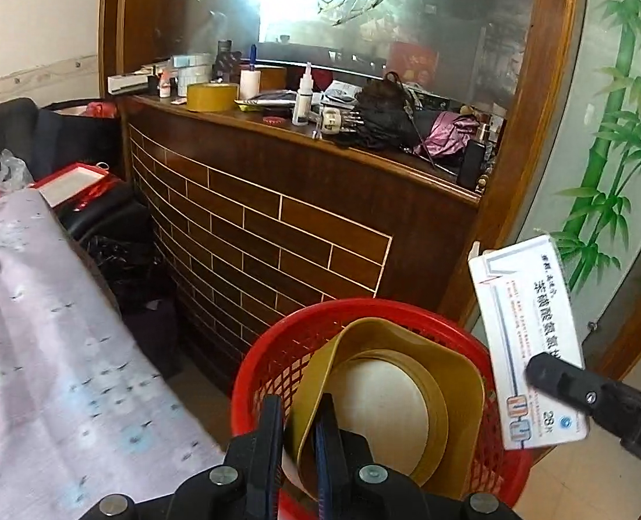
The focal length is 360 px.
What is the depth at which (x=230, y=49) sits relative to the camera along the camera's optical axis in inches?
29.75

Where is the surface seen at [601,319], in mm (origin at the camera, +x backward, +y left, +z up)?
(-454, -469, -77)

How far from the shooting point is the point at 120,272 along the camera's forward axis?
86.6 cm

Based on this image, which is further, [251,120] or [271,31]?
[271,31]

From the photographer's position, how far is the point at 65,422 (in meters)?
0.19

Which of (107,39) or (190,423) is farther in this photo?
(107,39)

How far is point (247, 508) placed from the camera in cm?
6.3

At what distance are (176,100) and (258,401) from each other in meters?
0.78

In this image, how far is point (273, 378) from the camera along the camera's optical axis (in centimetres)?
24.3

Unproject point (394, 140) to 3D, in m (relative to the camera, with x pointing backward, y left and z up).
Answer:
(-0.485, -0.105, 0.172)

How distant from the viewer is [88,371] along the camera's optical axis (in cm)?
22.5

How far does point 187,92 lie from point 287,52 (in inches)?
9.24

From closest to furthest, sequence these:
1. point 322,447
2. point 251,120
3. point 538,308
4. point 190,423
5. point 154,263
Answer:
1. point 322,447
2. point 538,308
3. point 190,423
4. point 251,120
5. point 154,263

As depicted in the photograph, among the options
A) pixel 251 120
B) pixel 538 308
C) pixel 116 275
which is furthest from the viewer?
pixel 116 275

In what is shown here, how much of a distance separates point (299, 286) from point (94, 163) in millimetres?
949

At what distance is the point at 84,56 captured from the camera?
1.18m

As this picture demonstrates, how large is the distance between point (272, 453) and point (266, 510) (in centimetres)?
1.9

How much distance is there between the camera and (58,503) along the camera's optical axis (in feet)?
0.45

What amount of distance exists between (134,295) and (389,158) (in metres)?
0.76

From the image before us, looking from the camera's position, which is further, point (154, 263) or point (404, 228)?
point (154, 263)

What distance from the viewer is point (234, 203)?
2.273 ft

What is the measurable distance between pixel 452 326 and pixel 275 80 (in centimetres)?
66.5

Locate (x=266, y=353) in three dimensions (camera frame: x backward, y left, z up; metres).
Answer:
(-0.234, 0.037, -0.063)
